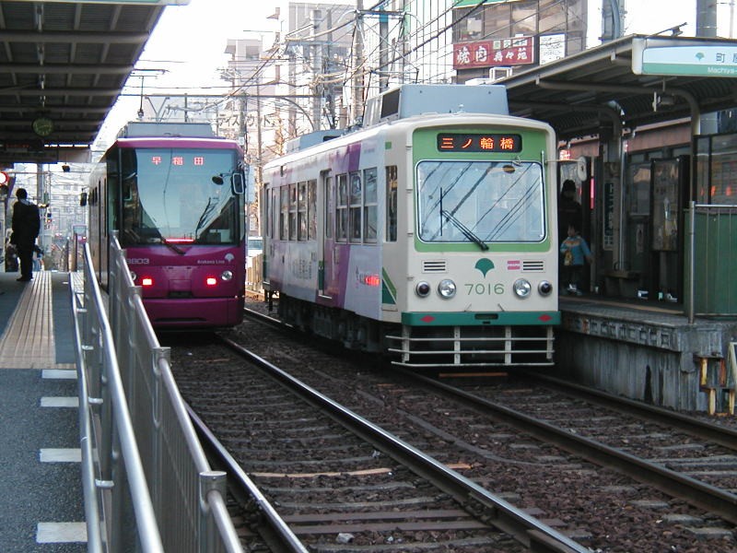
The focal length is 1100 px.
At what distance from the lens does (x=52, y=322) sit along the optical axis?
52.6ft

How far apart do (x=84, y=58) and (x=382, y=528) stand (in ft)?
41.9

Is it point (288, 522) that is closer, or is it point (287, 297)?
point (288, 522)

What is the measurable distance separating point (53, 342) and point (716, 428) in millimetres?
8139

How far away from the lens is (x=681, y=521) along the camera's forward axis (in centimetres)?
720

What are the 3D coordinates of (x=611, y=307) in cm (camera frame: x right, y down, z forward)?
(316, 40, 1434)

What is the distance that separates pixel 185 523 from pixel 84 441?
144 inches

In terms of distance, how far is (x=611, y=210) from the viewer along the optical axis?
16.8 meters

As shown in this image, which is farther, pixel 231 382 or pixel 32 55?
pixel 32 55

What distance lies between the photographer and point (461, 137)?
44.0 feet

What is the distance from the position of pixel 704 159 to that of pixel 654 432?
15.5 ft

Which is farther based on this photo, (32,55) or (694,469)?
(32,55)

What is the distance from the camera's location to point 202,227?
17.2m

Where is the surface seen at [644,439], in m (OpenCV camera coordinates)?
(2.54, 1.49, 10.12)

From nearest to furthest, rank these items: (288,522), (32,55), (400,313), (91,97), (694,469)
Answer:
(288,522), (694,469), (400,313), (32,55), (91,97)

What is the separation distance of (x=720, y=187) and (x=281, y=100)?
53146 millimetres

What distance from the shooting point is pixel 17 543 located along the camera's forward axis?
238 inches

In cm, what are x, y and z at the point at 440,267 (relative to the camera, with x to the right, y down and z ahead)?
(87, -10, 1322)

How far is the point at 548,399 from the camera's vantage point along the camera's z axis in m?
12.6

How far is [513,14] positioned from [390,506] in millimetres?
42745

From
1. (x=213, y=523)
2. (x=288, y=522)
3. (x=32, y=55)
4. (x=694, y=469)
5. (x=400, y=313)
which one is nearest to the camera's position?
(x=213, y=523)

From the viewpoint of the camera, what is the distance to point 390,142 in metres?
13.4

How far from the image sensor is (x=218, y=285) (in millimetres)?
17281
